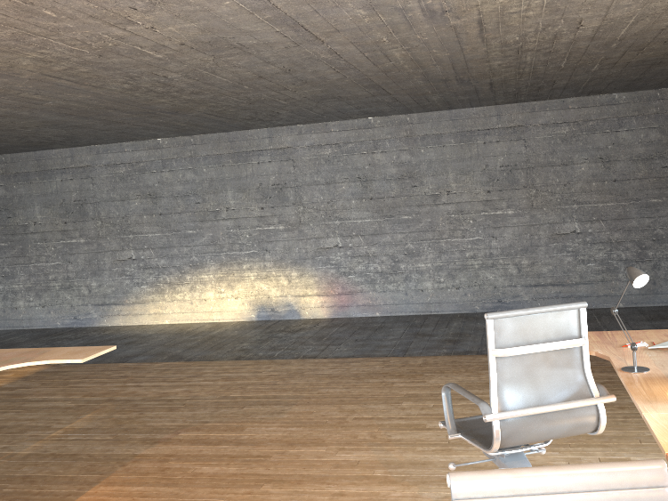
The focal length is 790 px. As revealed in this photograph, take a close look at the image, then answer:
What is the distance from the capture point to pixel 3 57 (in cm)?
472

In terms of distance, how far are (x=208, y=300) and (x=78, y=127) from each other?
3.19 meters

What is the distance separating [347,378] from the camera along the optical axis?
6.58 metres

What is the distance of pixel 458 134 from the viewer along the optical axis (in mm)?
9964

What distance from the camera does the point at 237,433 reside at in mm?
5220

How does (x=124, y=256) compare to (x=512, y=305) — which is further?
(x=124, y=256)

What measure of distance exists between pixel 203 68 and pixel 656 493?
15.2ft

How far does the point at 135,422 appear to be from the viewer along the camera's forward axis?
18.6 ft

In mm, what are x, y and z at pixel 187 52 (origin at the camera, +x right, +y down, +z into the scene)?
(-958, -1288, 5039)

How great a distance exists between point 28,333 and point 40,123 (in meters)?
4.11

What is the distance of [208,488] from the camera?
424cm

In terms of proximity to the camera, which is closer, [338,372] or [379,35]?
[379,35]

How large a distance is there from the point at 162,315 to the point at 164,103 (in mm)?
4438

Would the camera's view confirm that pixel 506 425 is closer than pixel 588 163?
Yes

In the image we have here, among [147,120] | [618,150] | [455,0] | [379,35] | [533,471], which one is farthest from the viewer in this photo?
[618,150]

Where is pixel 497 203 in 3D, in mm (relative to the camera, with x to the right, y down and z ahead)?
(2056, -597, 9928)

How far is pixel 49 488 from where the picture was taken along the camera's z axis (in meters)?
4.40

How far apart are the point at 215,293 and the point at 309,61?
5681 mm

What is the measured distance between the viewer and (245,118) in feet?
30.1

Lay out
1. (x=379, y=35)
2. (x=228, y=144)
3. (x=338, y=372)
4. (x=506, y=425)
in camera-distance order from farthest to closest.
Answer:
1. (x=228, y=144)
2. (x=338, y=372)
3. (x=379, y=35)
4. (x=506, y=425)

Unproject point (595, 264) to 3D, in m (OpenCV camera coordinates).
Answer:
(3.20, 0.17, 9.74)

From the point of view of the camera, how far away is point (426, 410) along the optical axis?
5.47m

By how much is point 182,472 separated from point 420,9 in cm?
295
